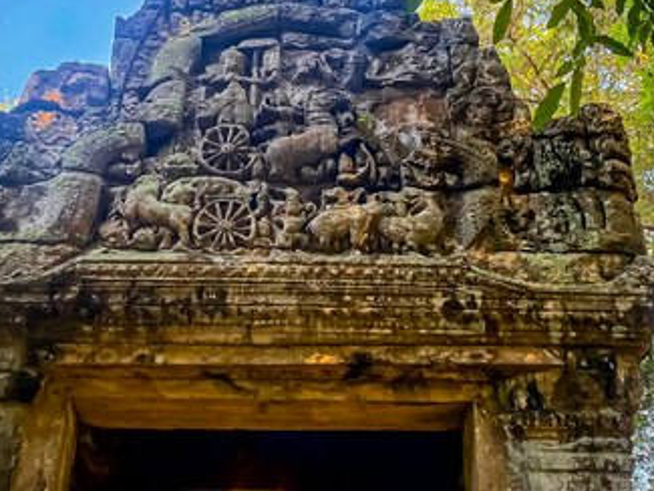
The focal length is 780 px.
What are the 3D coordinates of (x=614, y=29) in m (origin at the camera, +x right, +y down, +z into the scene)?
(2.79, -2.10, 7.40)

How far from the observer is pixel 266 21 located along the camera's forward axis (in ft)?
12.5

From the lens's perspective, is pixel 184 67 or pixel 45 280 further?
pixel 184 67

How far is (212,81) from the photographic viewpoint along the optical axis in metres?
3.65

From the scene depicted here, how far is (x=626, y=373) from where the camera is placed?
3012mm

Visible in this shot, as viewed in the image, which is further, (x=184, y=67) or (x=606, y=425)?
(x=184, y=67)

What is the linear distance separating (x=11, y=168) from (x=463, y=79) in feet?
6.83

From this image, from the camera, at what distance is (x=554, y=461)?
2885 mm

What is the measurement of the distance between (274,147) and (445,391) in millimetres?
1237

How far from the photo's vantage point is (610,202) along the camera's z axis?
3209mm

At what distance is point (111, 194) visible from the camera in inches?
131

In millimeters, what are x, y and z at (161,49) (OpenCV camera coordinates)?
(-814, -968, 3752)

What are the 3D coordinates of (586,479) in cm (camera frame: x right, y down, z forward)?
(92, 83, 286)

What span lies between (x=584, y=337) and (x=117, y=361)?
5.84 feet

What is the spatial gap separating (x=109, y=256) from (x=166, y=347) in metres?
0.43

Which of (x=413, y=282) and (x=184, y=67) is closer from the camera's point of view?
(x=413, y=282)

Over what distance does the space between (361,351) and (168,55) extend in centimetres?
175

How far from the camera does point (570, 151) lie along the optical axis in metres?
3.35

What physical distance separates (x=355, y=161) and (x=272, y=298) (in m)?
0.78

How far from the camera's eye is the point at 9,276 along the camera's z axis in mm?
3018

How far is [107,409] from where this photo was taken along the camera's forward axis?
3294 mm
